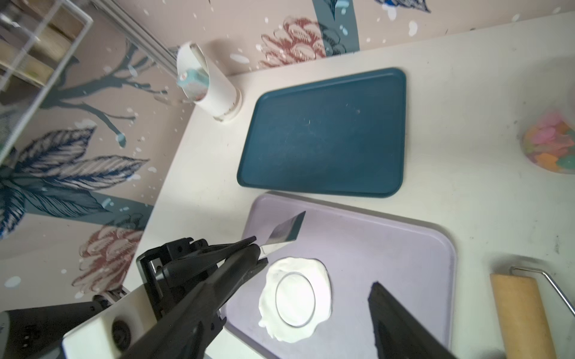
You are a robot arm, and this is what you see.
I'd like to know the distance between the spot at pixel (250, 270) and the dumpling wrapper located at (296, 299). ~23.2 centimetres
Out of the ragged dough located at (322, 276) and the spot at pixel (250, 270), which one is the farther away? The ragged dough located at (322, 276) is further.
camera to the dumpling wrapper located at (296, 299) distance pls It's about 37.0 centimetres away.
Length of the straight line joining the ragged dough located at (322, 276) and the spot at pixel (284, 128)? Straight line: 32.7 centimetres.
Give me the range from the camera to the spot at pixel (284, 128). That's 51.3 centimetres.
